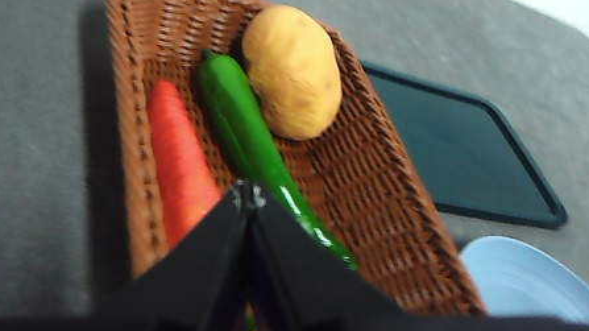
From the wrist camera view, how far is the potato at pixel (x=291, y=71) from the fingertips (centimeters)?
25 cm

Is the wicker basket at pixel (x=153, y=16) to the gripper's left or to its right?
Left

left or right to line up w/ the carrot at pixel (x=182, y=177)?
Left

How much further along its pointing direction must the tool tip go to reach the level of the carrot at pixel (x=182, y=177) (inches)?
6 in

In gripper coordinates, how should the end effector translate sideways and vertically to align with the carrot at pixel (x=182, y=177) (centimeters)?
Left by 3 cm / down by 8 cm

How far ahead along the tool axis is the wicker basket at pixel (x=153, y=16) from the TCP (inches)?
11 in

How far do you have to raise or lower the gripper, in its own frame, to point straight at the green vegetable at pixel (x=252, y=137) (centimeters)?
Down by 8 cm

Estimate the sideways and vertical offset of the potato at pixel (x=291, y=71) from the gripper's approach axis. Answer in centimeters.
Right by 3 cm / down by 6 cm

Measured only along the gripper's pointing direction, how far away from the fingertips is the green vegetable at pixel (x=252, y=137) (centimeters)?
21 cm

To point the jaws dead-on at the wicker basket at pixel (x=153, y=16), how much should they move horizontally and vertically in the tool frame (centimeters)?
Left by 6 cm / down by 3 cm

